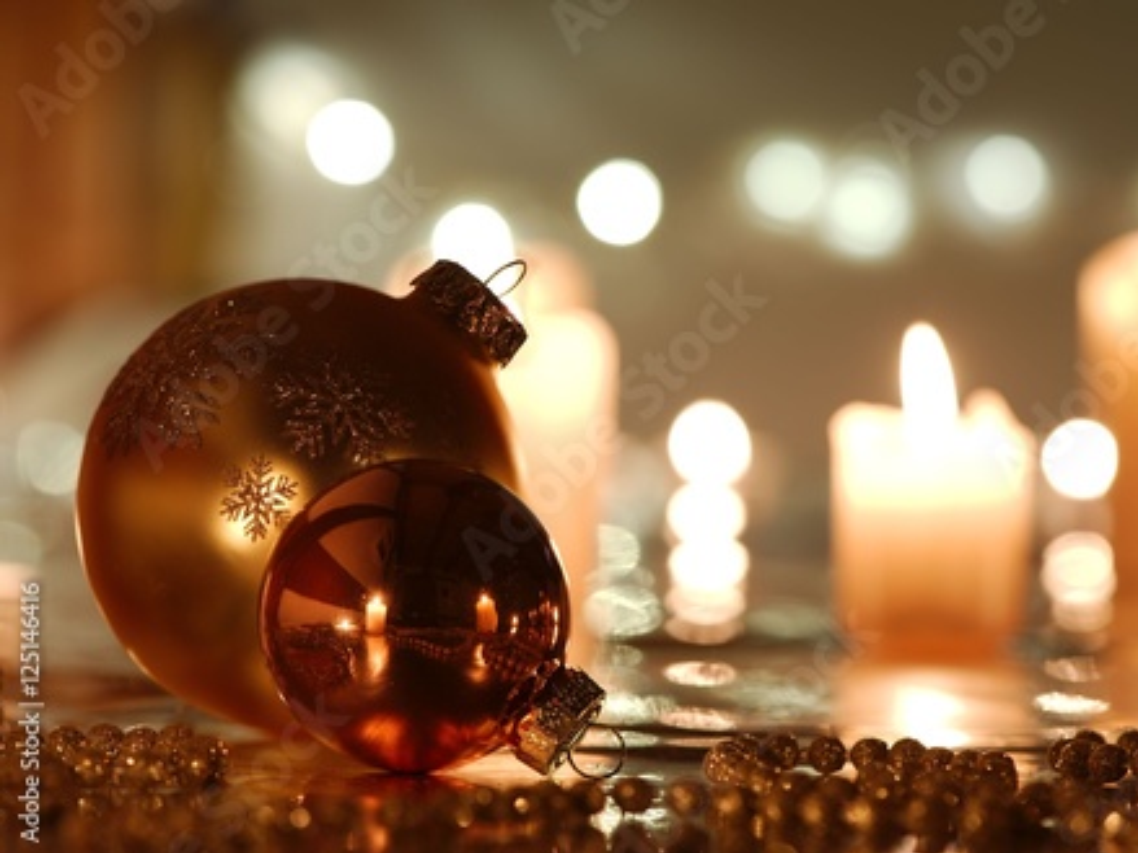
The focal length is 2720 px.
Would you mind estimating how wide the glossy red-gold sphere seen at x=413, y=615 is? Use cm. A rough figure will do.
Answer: 5 centimetres.
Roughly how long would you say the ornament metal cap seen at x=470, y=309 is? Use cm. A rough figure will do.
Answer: 2 centimetres.
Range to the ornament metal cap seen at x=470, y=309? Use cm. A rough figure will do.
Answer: 49 centimetres.
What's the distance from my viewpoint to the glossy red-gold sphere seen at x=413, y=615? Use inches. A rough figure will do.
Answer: 17 inches.
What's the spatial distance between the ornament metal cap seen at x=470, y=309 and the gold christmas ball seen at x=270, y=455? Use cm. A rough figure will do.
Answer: 5 centimetres.
